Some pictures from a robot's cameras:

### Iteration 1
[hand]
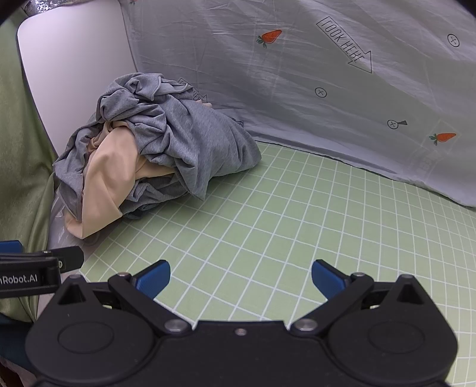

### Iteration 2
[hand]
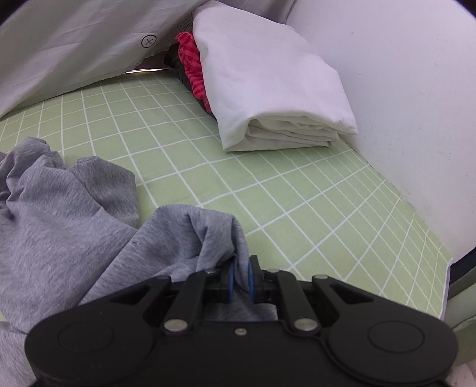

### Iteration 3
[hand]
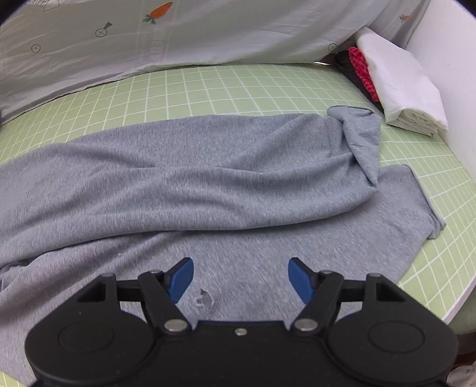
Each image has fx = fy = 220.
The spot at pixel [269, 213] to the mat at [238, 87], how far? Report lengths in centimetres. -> around 30.5 centimetres
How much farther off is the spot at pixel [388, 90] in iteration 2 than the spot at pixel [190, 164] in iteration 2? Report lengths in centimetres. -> around 7.6 centimetres
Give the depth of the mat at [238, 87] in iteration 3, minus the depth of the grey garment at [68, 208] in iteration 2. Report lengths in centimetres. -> 27.1 centimetres
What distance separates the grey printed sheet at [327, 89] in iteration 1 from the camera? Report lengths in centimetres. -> around 44.8 centimetres
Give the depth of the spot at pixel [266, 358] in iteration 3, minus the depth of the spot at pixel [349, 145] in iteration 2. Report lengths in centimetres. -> -37.7 centimetres
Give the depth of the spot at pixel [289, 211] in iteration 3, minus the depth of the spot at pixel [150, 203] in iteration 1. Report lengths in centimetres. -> -17.5 centimetres
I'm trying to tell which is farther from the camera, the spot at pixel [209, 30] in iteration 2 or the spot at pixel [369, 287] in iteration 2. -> the spot at pixel [209, 30] in iteration 2
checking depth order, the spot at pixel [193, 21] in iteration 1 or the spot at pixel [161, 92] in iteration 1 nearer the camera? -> the spot at pixel [161, 92] in iteration 1
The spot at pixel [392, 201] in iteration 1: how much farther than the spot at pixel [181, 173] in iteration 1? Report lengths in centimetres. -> around 6.6 centimetres
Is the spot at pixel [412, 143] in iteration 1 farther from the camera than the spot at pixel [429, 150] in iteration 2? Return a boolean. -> true
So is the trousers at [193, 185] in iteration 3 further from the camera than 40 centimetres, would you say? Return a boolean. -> false
